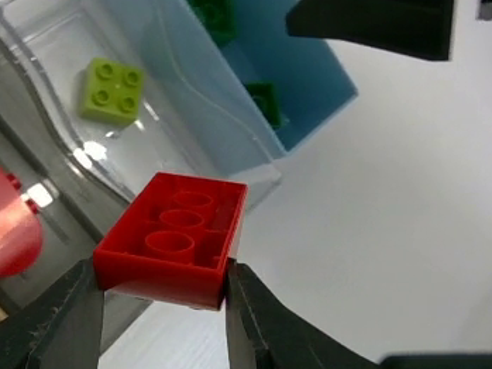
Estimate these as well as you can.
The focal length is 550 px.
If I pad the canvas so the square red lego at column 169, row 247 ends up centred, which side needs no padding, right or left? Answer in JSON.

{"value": "right"}

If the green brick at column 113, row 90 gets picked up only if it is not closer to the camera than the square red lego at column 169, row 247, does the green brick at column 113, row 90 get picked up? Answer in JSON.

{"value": "yes"}

